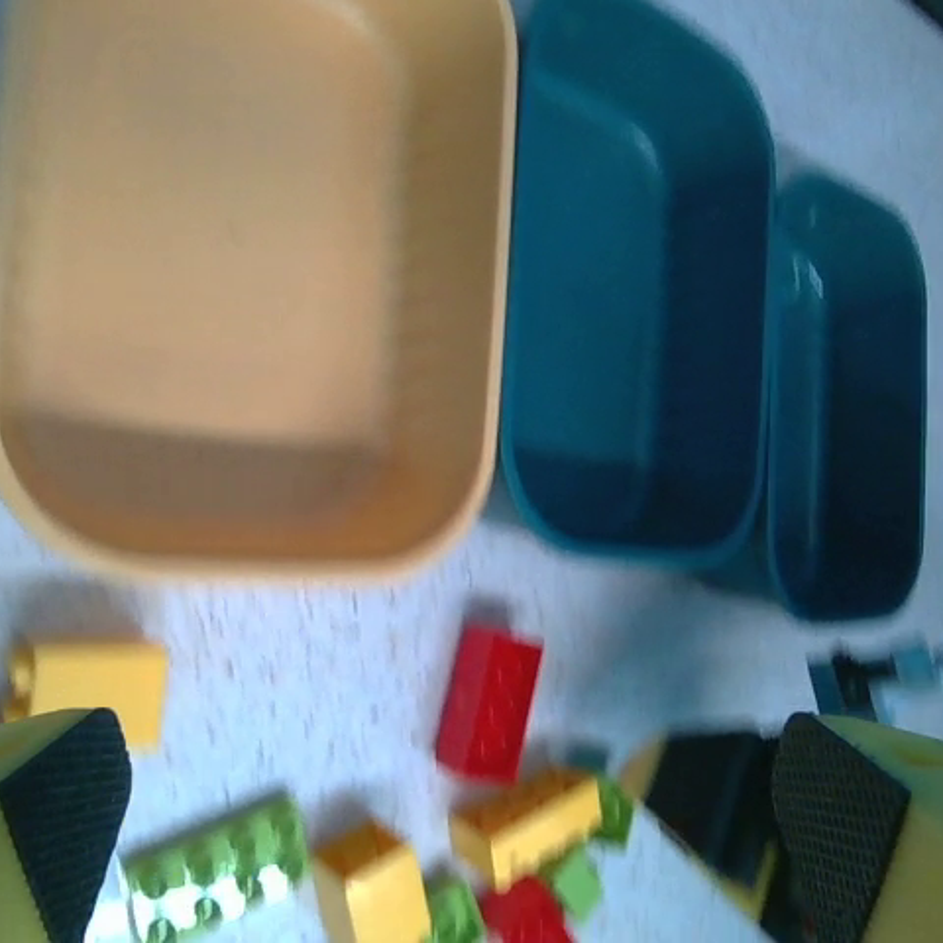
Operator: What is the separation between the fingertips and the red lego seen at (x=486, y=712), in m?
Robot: 0.246
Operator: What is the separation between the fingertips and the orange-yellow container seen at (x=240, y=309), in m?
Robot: 0.230
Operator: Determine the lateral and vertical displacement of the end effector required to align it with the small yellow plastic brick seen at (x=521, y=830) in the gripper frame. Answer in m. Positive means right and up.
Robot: 0.031, -0.212
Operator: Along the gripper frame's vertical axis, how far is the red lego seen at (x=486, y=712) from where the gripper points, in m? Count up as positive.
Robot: -0.168
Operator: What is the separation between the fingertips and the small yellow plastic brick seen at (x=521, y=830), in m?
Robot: 0.264
